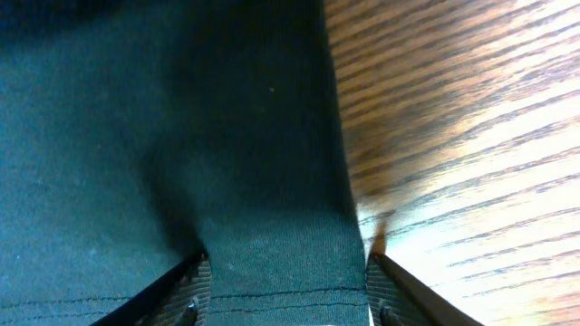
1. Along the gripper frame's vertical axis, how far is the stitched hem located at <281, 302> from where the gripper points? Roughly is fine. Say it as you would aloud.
One centimetre down.
